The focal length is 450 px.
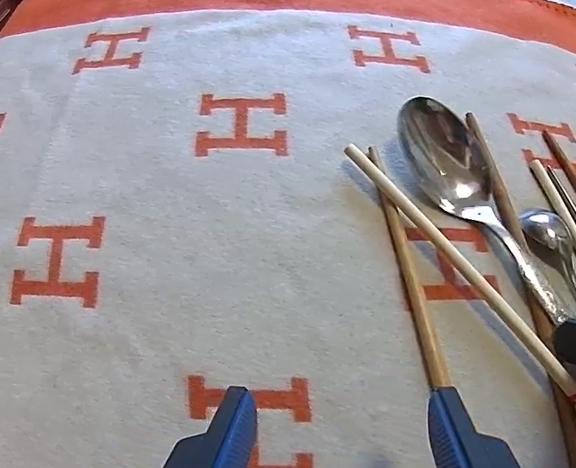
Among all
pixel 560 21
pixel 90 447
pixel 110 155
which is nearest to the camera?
pixel 90 447

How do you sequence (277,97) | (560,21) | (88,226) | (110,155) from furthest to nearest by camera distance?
(560,21), (277,97), (110,155), (88,226)

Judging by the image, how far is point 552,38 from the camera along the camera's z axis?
0.29 metres

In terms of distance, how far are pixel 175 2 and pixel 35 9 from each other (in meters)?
0.13

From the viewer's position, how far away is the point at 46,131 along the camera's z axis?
0.741 ft

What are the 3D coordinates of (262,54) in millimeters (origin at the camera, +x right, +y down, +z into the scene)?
(-17, -107, 256)

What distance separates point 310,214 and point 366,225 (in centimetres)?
2.5

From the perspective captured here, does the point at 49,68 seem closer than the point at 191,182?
No

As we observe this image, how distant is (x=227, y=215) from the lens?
199mm

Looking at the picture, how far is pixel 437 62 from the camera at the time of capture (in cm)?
25.9

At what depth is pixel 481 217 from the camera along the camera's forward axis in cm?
19.8

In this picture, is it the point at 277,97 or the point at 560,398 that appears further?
the point at 277,97

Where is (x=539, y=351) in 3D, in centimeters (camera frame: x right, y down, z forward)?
(10.4, 4.8, 16.4)

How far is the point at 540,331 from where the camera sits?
17.4 cm

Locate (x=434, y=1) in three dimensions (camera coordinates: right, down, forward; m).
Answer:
(0.104, -0.178, 0.299)

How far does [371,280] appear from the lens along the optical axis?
0.18m

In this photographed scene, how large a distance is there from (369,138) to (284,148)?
1.70 inches

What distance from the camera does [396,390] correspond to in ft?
0.53

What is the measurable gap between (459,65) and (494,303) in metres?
0.16

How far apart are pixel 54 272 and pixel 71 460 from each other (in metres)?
0.08

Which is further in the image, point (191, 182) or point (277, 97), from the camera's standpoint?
point (277, 97)

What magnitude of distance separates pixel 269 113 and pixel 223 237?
2.97 inches

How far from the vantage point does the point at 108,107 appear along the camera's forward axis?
234 millimetres
